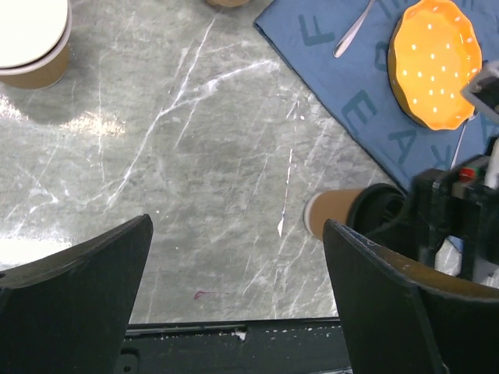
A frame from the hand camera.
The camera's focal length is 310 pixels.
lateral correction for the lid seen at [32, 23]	5.0in to the left.
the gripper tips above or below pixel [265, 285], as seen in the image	Above.
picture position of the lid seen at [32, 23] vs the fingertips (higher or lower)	Higher.
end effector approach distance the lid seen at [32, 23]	4.4in.
